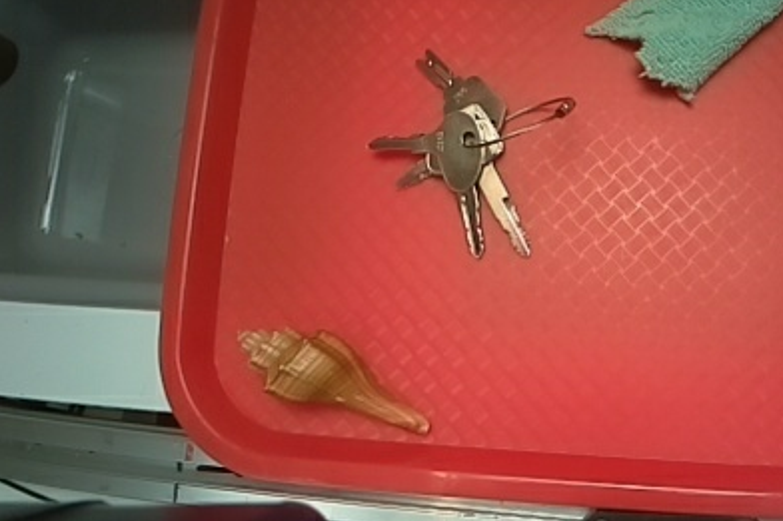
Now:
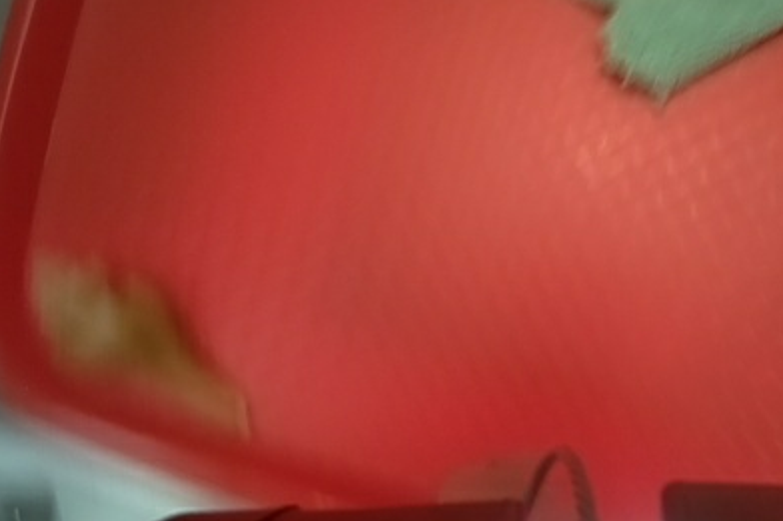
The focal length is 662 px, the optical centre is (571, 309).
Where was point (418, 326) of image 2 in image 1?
[548, 303]
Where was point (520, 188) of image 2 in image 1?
[602, 182]
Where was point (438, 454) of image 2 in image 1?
[585, 404]
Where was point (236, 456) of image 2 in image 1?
[419, 447]
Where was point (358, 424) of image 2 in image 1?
[515, 395]
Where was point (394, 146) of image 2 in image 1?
[502, 174]
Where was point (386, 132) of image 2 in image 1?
[494, 165]
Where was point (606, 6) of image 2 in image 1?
[635, 40]
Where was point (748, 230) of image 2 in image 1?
[778, 173]
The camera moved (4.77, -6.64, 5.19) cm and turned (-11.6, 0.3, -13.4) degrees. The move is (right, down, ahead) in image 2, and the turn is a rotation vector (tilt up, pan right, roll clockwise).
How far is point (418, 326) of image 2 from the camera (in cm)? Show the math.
Match in image 1: (548, 303)
Lens distortion: small
With the camera's turn undone = (548, 303) rotated by (11.6, -0.3, 13.4) degrees = (562, 162)
Parallax in y = 162 - 326 = -164 px
Pixels from centre = 162 - 309 = -147 px
Depth = (focal length * move down - pixels from centre * move ahead) / parallax = (662 * (-6.64) - (-147) * 5.19) / (-164) = (-4395.68 - (-762.93)) / (-164) = -3632.75 / (-164) = 22.2 cm
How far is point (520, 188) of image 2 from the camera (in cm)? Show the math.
Match in image 1: (602, 182)
Lens distortion: small
With the camera's turn undone = (602, 182) rotated by (11.6, -0.3, 13.4) degrees = (647, 48)
Parallax in y = 48 - 188 = -140 px
Pixels from centre = 48 - 309 = -261 px
Depth = (focal length * move down - pixels from centre * move ahead) / parallax = (662 * (-6.64) - (-261) * 5.19) / (-140) = (-4395.68 - (-1354.59)) / (-140) = -3041.09 / (-140) = 21.7 cm
